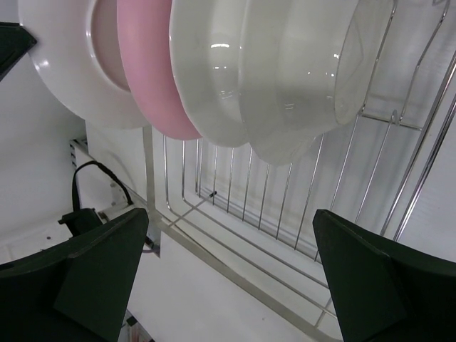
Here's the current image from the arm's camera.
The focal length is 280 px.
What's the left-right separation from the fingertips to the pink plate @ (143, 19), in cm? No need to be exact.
left by 5

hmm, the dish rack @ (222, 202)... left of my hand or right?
left

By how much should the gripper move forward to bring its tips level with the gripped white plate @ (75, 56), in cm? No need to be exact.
14

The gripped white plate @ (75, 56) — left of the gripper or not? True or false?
True

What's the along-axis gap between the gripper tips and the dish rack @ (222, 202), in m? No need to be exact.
0.19

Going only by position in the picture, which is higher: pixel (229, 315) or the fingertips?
The fingertips

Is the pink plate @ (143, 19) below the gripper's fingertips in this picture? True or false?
False

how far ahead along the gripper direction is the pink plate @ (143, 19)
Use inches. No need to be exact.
4

